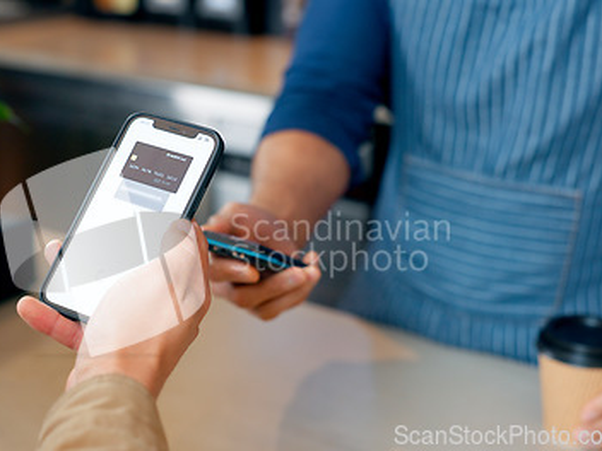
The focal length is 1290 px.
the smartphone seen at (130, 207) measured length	16 cm
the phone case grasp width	7 cm
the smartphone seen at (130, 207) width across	6 cm
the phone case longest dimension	16 cm
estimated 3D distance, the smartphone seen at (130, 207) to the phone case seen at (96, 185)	4 cm
